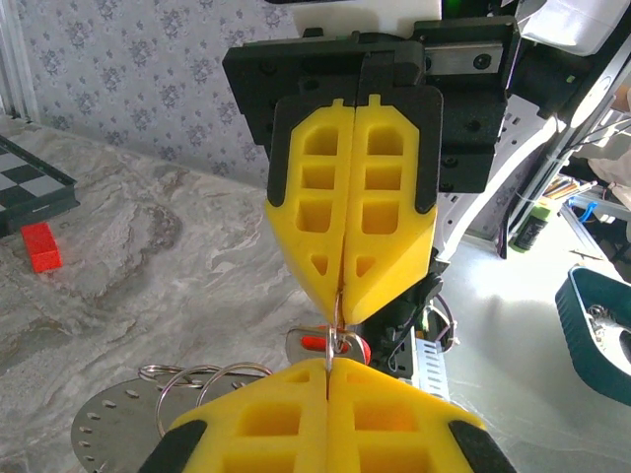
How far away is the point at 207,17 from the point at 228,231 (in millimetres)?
373

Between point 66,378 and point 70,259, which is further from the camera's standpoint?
point 70,259

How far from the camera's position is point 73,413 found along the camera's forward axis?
1.205 feet

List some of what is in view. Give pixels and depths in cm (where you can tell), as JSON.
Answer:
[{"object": "red toy brick", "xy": [41, 245], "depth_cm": 47.6}, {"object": "key", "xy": [317, 344]}]

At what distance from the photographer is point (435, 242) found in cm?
45.3

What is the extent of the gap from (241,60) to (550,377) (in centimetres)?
61.3

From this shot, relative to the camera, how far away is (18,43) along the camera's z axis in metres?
0.718

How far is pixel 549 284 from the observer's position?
29.25 inches

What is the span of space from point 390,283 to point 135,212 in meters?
0.589

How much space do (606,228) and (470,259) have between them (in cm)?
71.6

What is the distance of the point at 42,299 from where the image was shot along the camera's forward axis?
45.1 centimetres

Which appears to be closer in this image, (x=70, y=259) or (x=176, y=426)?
(x=176, y=426)

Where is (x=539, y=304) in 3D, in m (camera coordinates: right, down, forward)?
(0.393, 0.120, 0.686)

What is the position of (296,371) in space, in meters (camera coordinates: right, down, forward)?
(-0.005, 0.029, 0.083)

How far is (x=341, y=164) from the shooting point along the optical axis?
0.117 meters

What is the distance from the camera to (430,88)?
119 mm

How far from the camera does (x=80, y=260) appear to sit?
50.9cm

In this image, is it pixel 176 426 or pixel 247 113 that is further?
pixel 247 113
